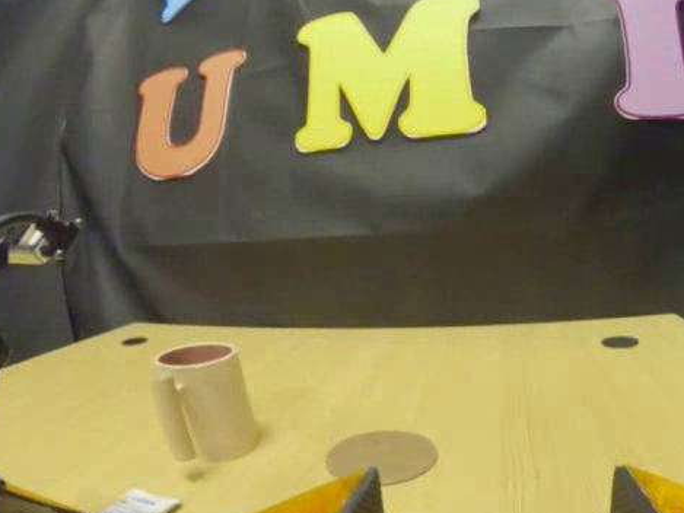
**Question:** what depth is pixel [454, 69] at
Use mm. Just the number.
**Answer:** 723

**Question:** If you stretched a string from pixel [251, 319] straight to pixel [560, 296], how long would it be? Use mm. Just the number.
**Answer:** 569

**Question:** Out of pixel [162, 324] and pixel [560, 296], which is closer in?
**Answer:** pixel [560, 296]

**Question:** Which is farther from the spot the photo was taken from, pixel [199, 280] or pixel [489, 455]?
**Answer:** pixel [199, 280]

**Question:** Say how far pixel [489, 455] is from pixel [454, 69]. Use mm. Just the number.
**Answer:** 674

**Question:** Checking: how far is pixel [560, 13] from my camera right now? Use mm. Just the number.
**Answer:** 633

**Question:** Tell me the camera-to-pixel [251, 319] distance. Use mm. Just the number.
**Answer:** 897

